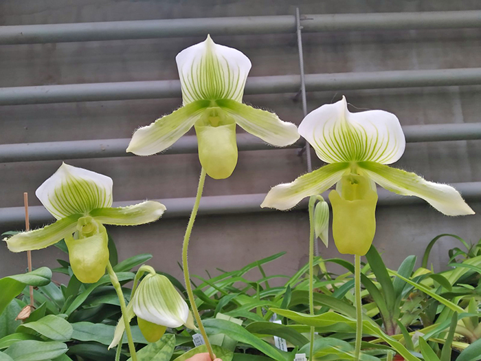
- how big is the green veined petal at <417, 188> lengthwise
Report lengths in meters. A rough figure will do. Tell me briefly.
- close to 0.06 m
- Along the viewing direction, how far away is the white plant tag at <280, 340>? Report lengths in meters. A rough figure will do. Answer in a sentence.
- The camera is 0.30 m from the white plant tag at <280, 340>.
